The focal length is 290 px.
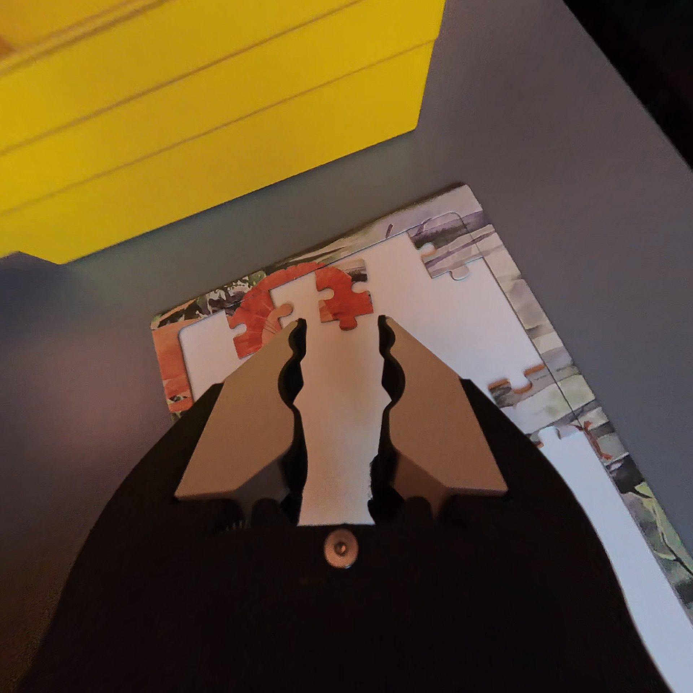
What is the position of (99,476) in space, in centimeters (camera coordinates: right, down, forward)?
(-14.5, 7.6, 17.1)

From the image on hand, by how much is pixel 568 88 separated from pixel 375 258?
0.161 m

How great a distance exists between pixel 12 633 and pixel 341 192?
313 millimetres

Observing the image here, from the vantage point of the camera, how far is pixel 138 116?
13.0cm

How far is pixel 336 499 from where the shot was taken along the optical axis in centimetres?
15.0

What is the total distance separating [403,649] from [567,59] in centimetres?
29.7

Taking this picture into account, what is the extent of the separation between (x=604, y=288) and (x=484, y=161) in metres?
0.101

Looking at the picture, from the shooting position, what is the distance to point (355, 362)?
16.4 centimetres

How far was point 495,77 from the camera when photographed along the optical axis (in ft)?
0.620

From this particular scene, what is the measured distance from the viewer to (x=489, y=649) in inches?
1.57

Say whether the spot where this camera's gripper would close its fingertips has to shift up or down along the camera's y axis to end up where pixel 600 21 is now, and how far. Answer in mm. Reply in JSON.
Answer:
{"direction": "up", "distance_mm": 201}

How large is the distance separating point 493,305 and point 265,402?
0.441 ft

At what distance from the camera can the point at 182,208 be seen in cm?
19.1

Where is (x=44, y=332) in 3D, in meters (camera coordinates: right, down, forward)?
(-0.205, -0.009, 0.198)

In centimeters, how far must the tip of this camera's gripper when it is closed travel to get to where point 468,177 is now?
12.1

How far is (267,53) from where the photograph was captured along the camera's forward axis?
0.402ft

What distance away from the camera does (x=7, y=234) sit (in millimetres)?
167

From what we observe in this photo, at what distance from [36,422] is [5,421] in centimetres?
2.4

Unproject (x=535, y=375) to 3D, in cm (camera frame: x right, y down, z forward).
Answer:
(9.7, 1.5, 14.9)

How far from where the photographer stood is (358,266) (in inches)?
6.93

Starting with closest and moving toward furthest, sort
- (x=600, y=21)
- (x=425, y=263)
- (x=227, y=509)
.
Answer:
1. (x=227, y=509)
2. (x=425, y=263)
3. (x=600, y=21)

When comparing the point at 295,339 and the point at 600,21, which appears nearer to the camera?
the point at 295,339

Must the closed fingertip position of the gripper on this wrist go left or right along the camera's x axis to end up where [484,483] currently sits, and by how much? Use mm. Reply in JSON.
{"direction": "right", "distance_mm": 32}

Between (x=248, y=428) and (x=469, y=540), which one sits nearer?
(x=469, y=540)

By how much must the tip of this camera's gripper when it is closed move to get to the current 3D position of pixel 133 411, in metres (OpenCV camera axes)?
(-0.128, 0.053, 0.024)

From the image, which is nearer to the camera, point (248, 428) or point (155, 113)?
point (248, 428)

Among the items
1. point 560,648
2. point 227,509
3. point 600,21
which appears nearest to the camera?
point 560,648
